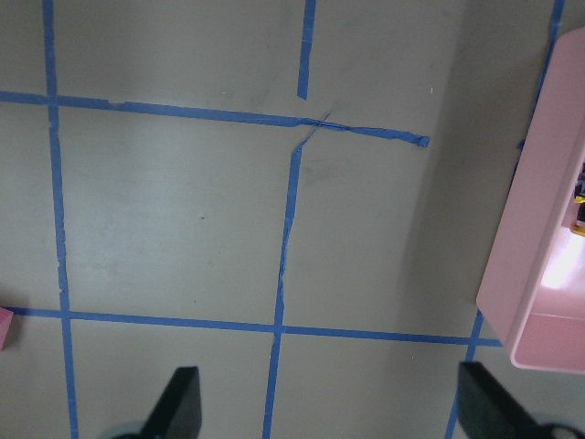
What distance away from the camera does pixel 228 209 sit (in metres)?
0.453

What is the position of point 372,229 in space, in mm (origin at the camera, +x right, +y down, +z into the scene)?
(86, 9, 464)

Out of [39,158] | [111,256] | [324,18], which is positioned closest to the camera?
[324,18]

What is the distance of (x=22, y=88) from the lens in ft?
1.344

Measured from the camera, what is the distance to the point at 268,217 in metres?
0.457

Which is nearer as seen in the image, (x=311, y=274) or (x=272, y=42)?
(x=272, y=42)

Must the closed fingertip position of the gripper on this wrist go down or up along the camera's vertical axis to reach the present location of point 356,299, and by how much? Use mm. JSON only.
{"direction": "down", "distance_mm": 33}

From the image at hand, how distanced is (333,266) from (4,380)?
1.377 ft

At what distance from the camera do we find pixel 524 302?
1.292 feet

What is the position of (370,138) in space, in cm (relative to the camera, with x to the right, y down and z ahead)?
(7.9, -8.5, 43.5)

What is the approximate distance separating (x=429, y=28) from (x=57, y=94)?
36.5cm

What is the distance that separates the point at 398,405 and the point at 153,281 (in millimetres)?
340

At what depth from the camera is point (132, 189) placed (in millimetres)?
443

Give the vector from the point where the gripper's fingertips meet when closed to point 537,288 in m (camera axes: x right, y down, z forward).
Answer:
(0.208, 0.003, 0.223)

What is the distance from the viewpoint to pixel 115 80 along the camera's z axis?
0.411m

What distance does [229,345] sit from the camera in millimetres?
502

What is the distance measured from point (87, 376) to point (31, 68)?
350 mm

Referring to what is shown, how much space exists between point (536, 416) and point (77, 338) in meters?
0.583

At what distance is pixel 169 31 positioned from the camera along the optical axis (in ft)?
1.309

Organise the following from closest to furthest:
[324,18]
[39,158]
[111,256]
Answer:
[324,18] → [39,158] → [111,256]

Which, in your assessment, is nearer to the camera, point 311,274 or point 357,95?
point 357,95

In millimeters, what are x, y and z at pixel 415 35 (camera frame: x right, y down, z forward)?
(117, -178, 406)

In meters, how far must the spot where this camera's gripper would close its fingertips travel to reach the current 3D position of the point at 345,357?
0.371

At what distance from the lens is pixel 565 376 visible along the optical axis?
1.749ft

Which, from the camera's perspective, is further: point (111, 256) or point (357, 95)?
point (111, 256)

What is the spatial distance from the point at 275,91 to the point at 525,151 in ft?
0.861

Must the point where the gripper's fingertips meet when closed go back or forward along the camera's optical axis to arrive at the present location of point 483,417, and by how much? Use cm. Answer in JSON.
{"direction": "back", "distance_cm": 3.5}
